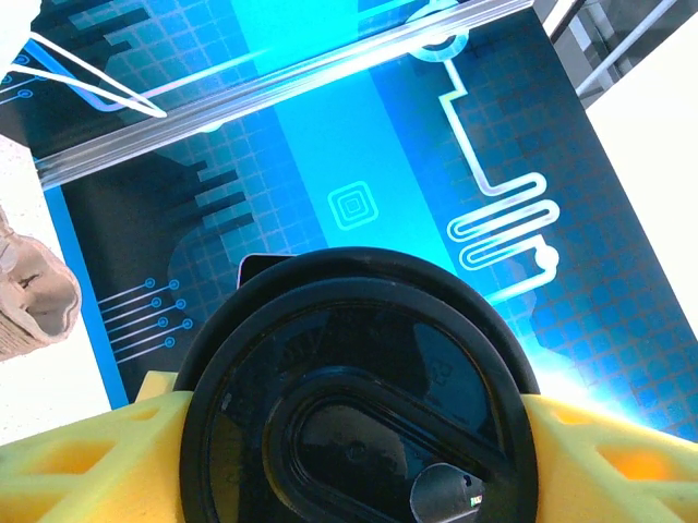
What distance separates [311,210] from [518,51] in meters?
0.487

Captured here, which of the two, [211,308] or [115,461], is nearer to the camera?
[115,461]

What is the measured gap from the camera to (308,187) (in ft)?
2.503

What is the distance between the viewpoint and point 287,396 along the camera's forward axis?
8.5 cm

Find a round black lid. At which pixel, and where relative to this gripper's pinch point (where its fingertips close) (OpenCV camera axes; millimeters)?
(360, 381), offset (1, -10, -8)

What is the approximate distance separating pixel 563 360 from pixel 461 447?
0.726 m

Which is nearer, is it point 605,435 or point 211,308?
point 605,435

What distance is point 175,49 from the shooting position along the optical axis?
621 mm

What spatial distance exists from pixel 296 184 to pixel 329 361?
2.299 ft

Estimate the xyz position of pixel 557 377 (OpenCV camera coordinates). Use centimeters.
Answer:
(35.1, 19.6, 70.8)

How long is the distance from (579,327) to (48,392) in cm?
79.8

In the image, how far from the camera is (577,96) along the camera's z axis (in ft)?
2.519

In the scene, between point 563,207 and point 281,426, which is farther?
point 563,207

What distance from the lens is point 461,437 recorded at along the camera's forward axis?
0.082 m

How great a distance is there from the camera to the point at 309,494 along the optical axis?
0.269 feet

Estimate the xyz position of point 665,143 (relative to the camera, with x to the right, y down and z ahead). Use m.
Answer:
(1.050, -0.390, 1.391)

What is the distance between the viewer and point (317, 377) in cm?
8.5

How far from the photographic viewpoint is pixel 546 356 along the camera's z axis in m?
0.712
